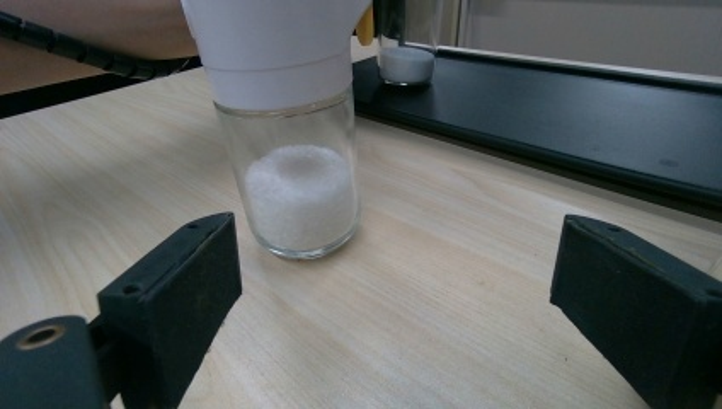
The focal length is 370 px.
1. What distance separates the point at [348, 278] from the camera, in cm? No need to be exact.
18 cm
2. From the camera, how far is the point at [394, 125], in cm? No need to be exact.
32 cm
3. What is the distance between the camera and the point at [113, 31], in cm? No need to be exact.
23 cm
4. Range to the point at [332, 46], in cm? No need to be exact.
14 cm
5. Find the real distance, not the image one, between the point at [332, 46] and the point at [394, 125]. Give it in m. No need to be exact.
0.19 m
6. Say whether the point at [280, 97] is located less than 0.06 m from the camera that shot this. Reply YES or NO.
NO
